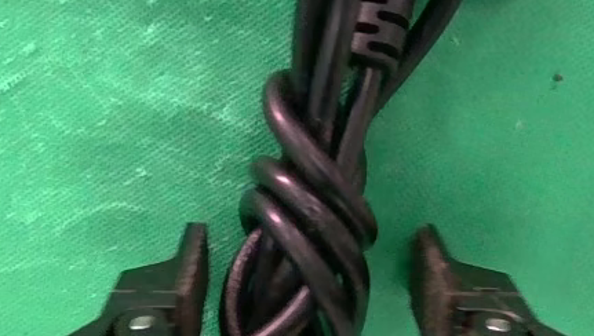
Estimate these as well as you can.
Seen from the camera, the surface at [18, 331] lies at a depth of 179 mm.
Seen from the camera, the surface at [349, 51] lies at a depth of 137 mm.
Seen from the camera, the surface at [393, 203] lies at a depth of 176 mm.
